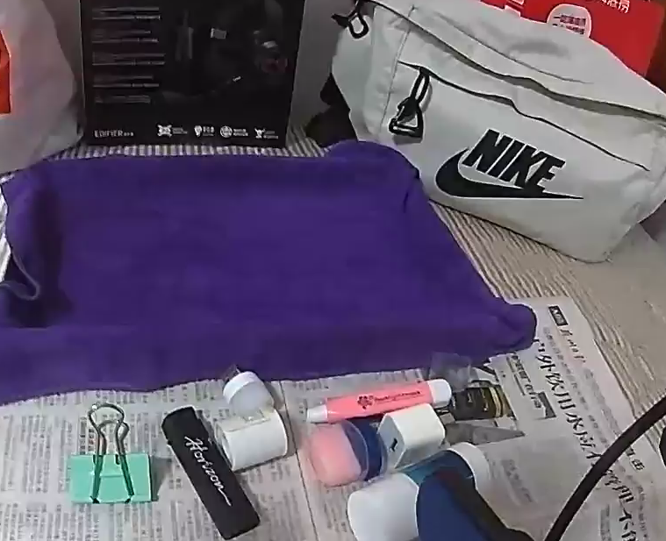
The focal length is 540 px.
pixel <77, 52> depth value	18.0 inches.
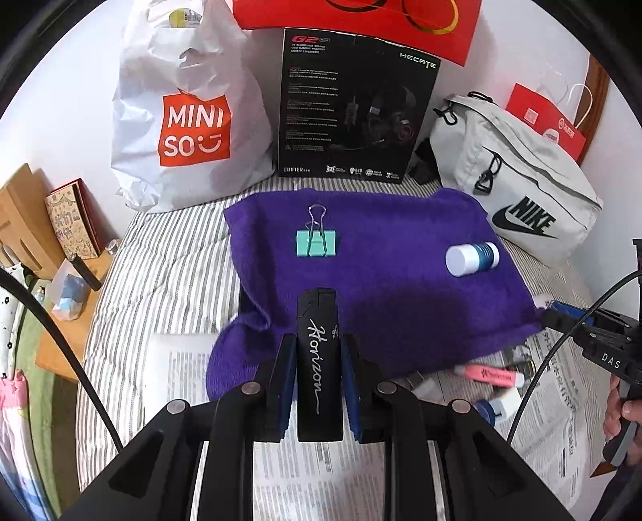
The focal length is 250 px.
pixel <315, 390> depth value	4.1 inches.
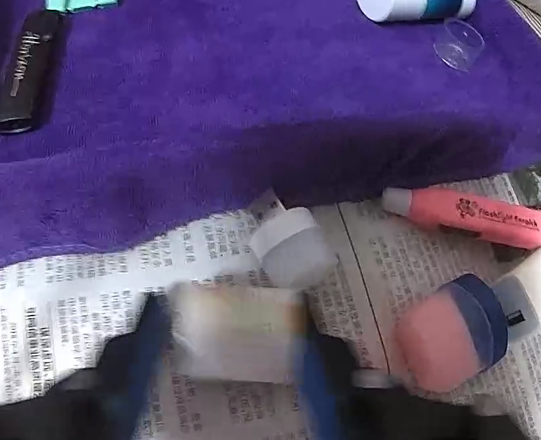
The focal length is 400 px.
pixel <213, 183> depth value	4.9 inches.
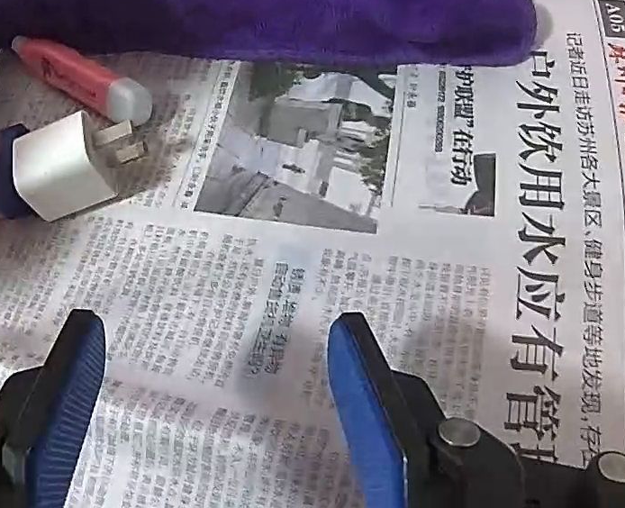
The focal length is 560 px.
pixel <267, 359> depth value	6.1 inches.
